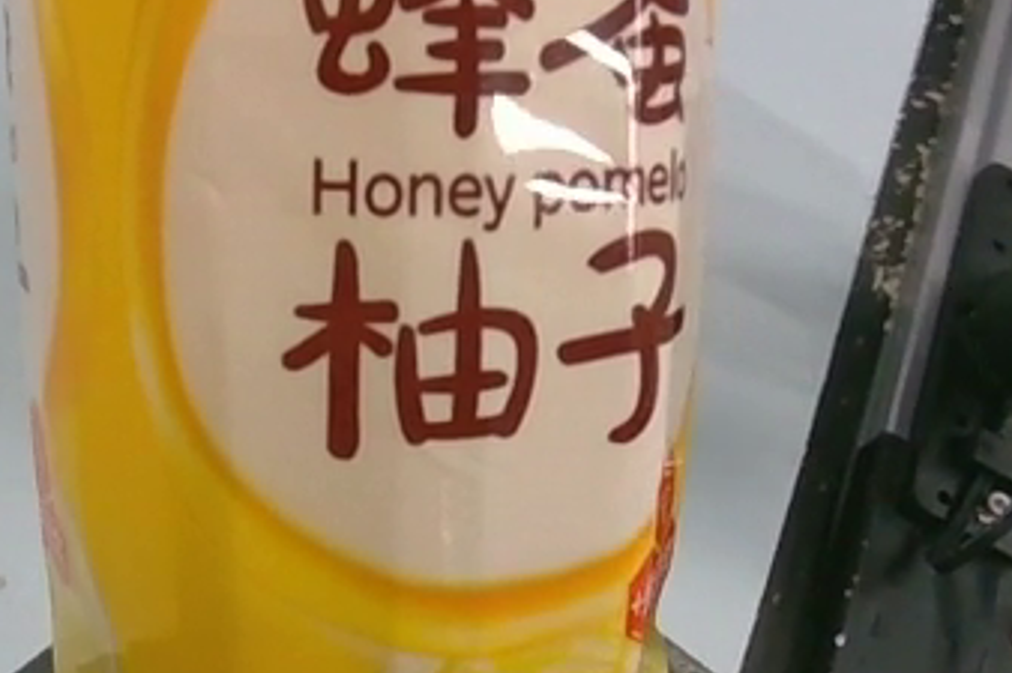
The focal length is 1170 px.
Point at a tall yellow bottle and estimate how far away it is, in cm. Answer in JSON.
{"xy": [357, 46], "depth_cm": 7.8}
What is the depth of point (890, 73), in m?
0.569
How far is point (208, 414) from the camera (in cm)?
8.5
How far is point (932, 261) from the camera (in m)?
0.523
